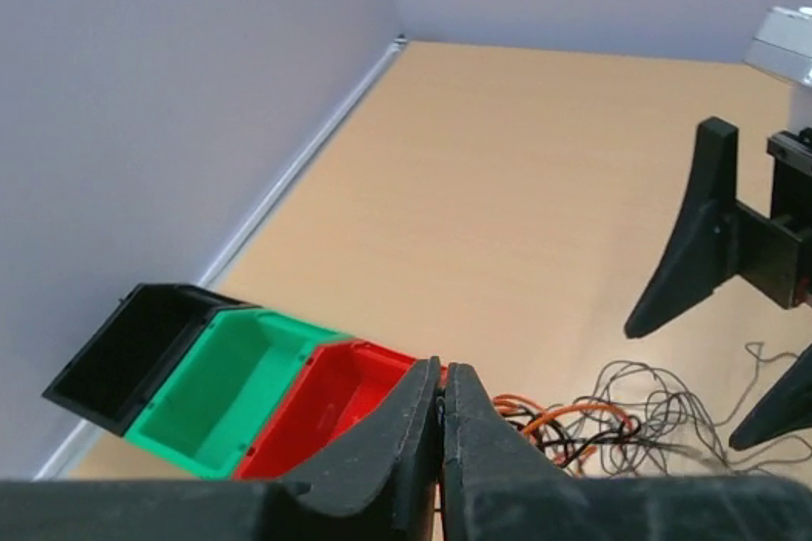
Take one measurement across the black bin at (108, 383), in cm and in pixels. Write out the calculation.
True size ≈ 17.4 cm
Edge pixels: (77, 414), (200, 288)
Size in pixels = √((200 - 77)² + (414 - 288)²) = 176 px
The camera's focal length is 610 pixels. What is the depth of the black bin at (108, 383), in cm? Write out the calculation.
Depth = focal length · true size / size in pixels = 610 · 17.4 / 176 = 60.3 cm
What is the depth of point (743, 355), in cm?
52.5
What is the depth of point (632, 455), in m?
0.49
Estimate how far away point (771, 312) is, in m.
0.54
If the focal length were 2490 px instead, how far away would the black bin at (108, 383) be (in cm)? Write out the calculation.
Depth = focal length · true size / size in pixels = 2490 · 17.4 / 176 = 246.2 cm
